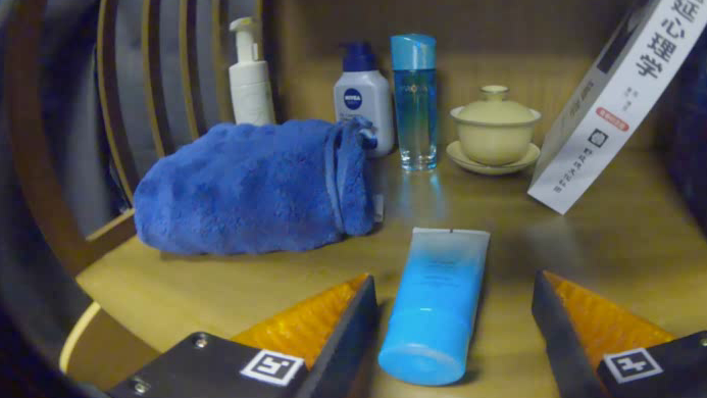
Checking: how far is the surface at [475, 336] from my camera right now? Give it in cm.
13.0 cm

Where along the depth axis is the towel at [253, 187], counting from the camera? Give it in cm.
19.0 cm

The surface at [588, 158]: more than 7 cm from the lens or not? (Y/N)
Y

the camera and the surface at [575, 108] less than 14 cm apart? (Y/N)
N

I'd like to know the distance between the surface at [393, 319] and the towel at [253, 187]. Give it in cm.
11.6 cm

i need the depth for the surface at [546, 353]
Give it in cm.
10.9 cm

